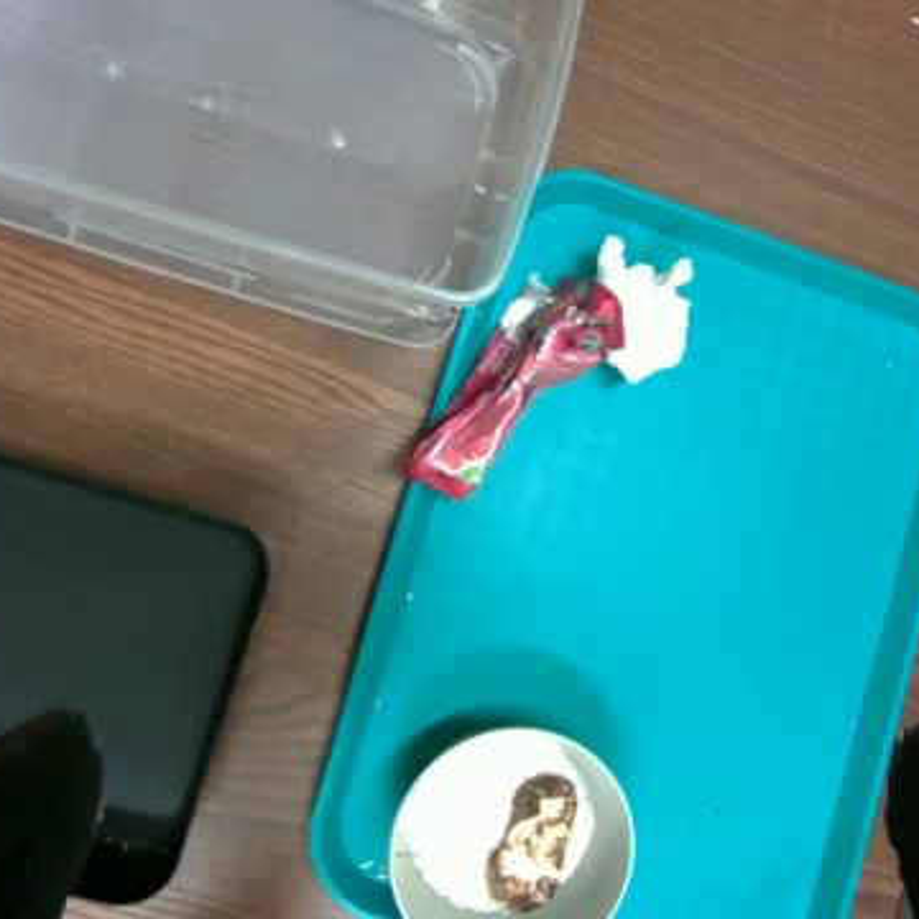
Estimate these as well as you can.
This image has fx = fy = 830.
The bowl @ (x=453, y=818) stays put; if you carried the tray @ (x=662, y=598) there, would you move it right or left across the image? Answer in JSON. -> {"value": "left"}
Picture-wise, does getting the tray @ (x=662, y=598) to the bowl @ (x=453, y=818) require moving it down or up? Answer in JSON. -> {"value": "down"}
